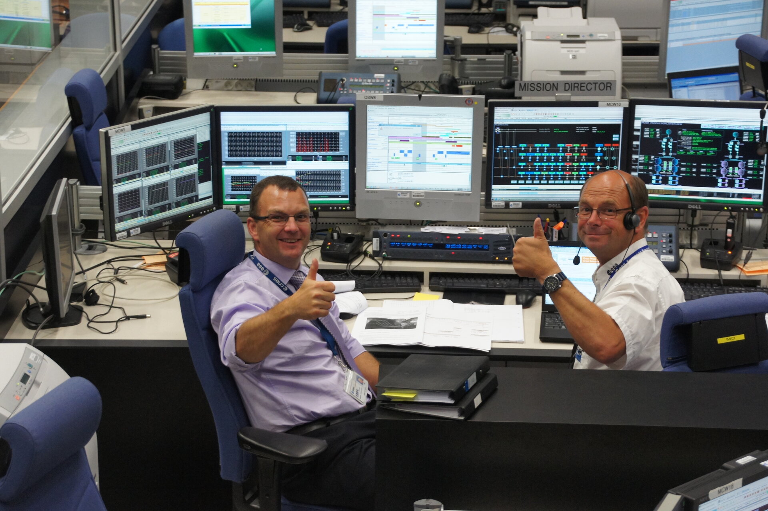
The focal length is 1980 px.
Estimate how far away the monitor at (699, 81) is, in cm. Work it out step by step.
Endpoints: (668, 88), (739, 82)
Actual size ≈ 29.2 cm
Size in the image = sqrt((739 - 668)^2 + (88 - 82)^2) = 71 px
Distance from the camera = focal length * actual size / size in the image = 1980 * 29.2 / 71 = 814.3 cm
